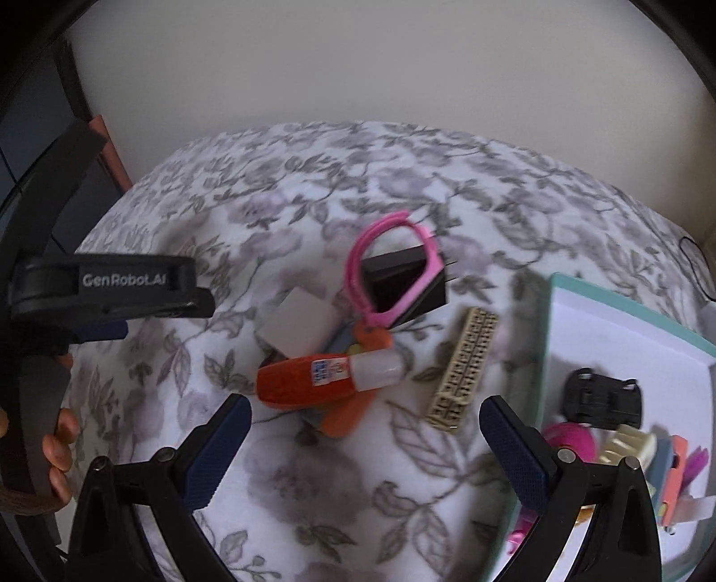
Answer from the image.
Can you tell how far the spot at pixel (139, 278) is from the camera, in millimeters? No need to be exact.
76

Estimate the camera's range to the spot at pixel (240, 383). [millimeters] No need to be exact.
177

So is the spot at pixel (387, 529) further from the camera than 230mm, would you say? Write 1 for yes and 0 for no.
0

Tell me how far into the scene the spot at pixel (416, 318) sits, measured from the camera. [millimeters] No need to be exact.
189

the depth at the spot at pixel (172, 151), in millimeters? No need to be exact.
640

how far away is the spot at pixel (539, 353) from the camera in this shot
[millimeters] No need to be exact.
147

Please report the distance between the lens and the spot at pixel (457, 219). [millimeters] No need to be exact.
235

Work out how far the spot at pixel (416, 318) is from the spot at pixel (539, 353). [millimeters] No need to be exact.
88

